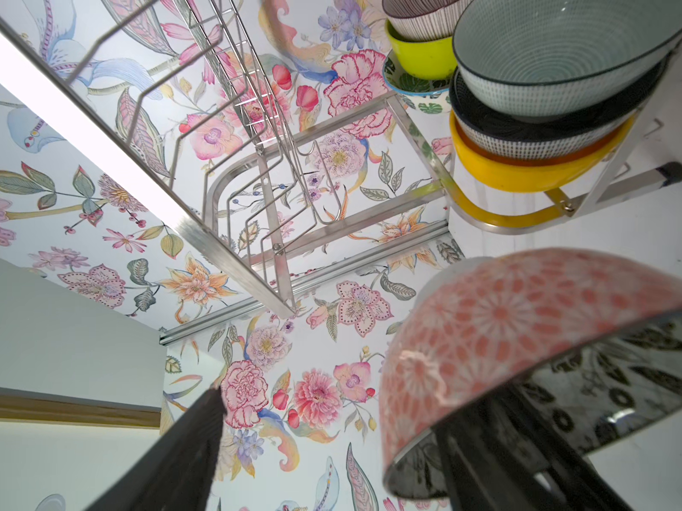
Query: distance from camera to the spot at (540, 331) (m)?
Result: 0.068 metres from the camera.
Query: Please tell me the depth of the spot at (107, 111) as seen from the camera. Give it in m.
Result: Approximately 0.405 metres.
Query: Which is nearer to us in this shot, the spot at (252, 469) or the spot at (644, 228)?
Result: Going with the spot at (644, 228).
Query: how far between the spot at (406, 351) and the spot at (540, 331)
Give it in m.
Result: 0.035 metres or so.
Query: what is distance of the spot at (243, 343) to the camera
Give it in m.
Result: 0.860 metres.
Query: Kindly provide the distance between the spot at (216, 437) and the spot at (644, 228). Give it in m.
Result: ~0.377 metres
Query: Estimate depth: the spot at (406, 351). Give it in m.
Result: About 0.090 metres.
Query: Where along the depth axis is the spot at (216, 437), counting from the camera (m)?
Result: I'd say 0.091 metres.
